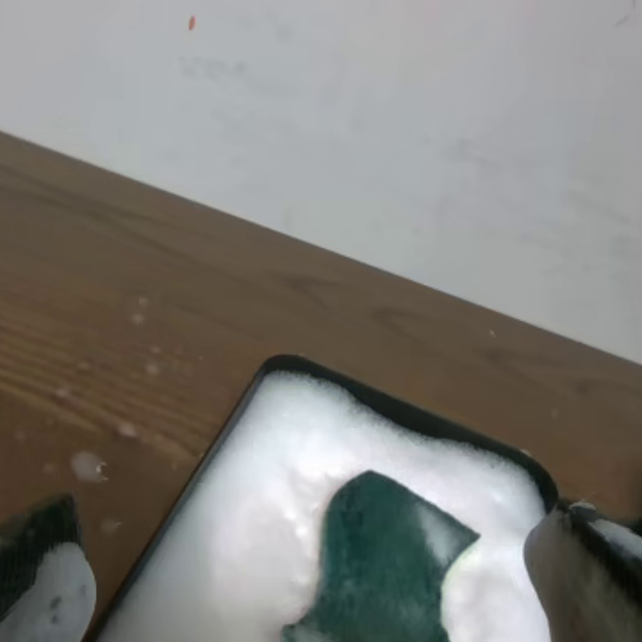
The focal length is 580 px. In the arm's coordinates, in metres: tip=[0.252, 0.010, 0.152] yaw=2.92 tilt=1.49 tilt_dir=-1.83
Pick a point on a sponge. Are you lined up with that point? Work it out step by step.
Sponge: pixel (386, 548)
Where the gripper would land if it went straight down: below the picture
Gap right in the picture: about 0.084 m
Gap up in the picture: about 0.114 m
Picture right, in the arm's axes = (cos(yaw), sin(yaw)) = (cos(2.92), sin(2.92)) = (-0.976, 0.220)
Picture up, in the arm's axes = (-sin(yaw), cos(yaw)) = (-0.220, -0.976)
Move = gap right * picture right + gap up * picture up = 0.084 * (-0.976, 0.220) + 0.114 * (-0.220, -0.976) = (-0.107, -0.093) m
Goal = tip + move = (0.252, 0.010) + (-0.107, -0.093) = (0.145, -0.083) m
Distance to move = sqrt((-0.107)^2 + (-0.093)^2) = 0.142 m
Lined up (within 0.02 m)? 0.142 >= 0.02, so no
